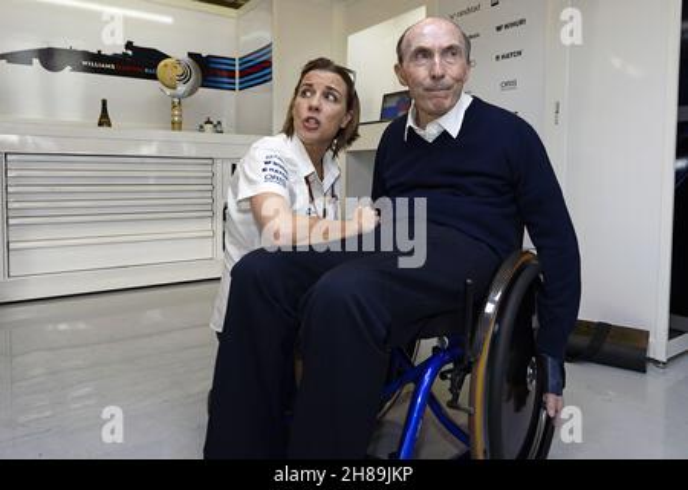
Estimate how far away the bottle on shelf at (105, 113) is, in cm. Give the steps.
Opposite edges: (104, 98), (104, 127)
Physical size ~ 22.7 cm
Size in pixels = 127 - 98 = 29 px
Focal length ~ 540 px
Depth = focal length * physical size / size in pixels = 540 * 22.7 / 29 = 422.7 cm
